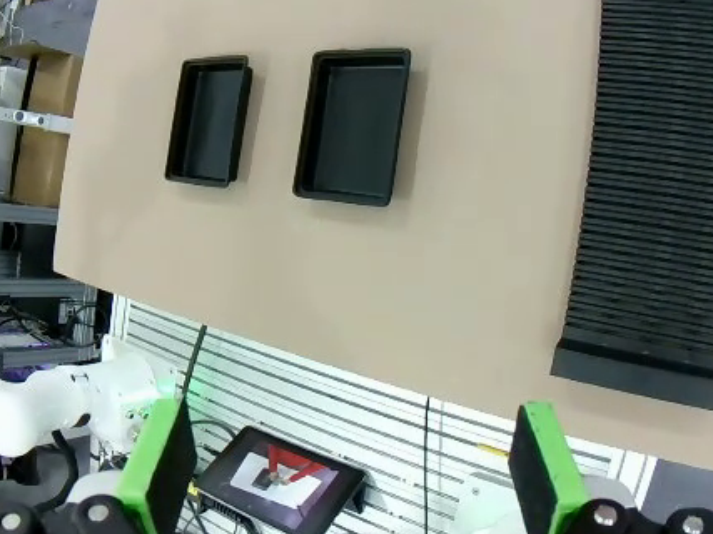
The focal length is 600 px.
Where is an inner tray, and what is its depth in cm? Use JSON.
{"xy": [353, 119], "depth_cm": 74.5}
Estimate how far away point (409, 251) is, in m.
0.698
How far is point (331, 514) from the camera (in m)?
0.808
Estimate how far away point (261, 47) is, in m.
0.831
